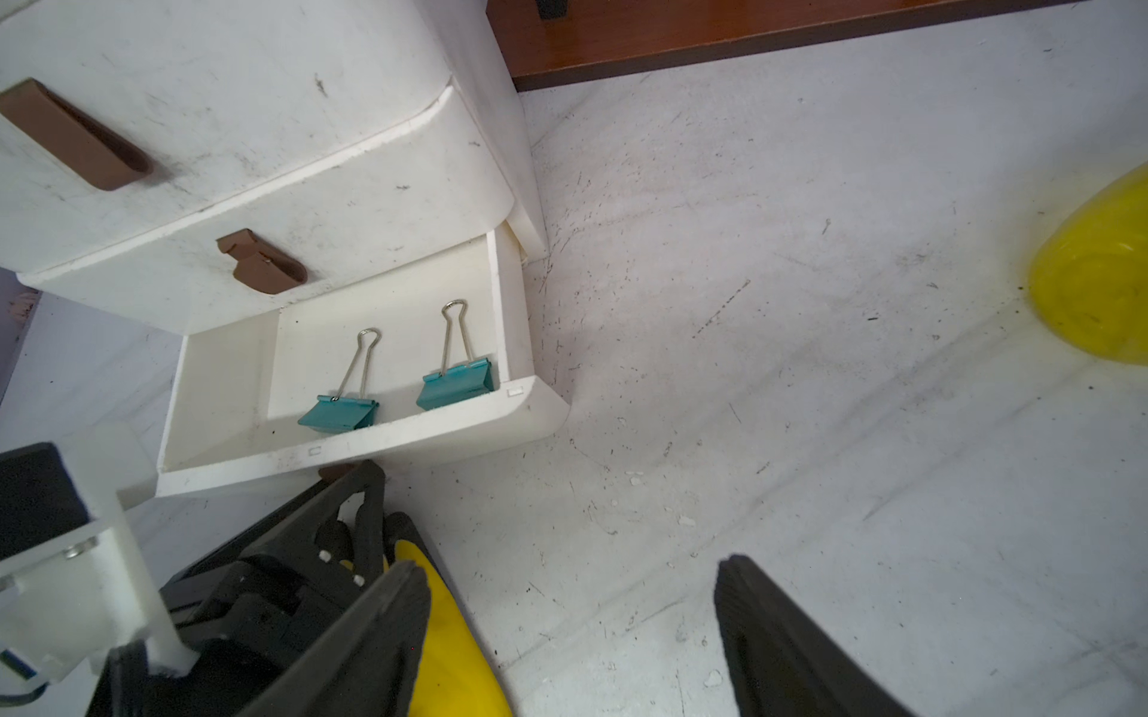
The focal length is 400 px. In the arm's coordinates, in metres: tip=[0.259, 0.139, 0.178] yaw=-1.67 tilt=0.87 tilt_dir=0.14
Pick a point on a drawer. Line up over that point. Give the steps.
Drawer: pixel (412, 190)
Spot straight below the gripper: (641, 543)
Error right in the picture ≈ -0.094 m
Error up in the picture ≈ 0.158 m
Picture right, in the arm's axes = (cos(yaw), sin(yaw)) = (cos(-1.67), sin(-1.67)) = (-0.099, -0.995)
Picture up, in the arm's axes = (-sin(yaw), cos(yaw)) = (0.995, -0.099)
Move = error right × picture right + error up × picture up = -0.094 × (-0.099, -0.995) + 0.158 × (0.995, -0.099) = (0.167, 0.078) m
Goal = tip + move = (0.259, 0.139) + (0.167, 0.078) = (0.426, 0.217) m
Distance to move = √(0.167² + 0.078²) = 0.184 m
Lined up to begin with (within 0.02 m)? 0.184 ≥ 0.02, so no
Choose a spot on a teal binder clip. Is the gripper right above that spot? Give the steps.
Teal binder clip: pixel (460, 382)
Spot straight below the gripper: (641, 543)
Error right in the picture ≈ -0.117 m
Error up in the picture ≈ 0.095 m
Picture right, in the arm's axes = (cos(yaw), sin(yaw)) = (cos(-1.67), sin(-1.67)) = (-0.099, -0.995)
Picture up, in the arm's axes = (-sin(yaw), cos(yaw)) = (0.995, -0.099)
Move = error right × picture right + error up × picture up = -0.117 × (-0.099, -0.995) + 0.095 × (0.995, -0.099) = (0.106, 0.107) m
Goal = tip + move = (0.259, 0.139) + (0.106, 0.107) = (0.365, 0.246) m
Distance to move = √(0.106² + 0.107²) = 0.151 m
Lined up (within 0.02 m)? 0.151 ≥ 0.02, so no
